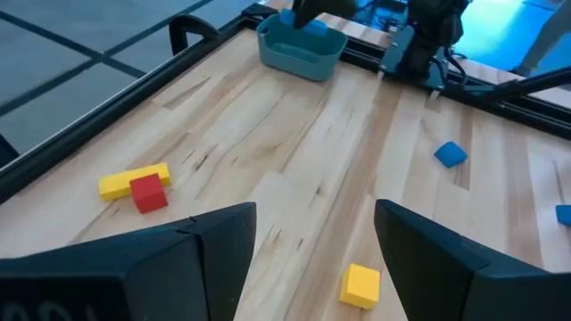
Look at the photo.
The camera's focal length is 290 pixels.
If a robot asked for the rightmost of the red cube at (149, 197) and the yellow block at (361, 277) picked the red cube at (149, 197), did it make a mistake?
Yes.
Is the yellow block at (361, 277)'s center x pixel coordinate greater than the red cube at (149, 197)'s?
Yes.
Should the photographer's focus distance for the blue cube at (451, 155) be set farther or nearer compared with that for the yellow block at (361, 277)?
Farther.
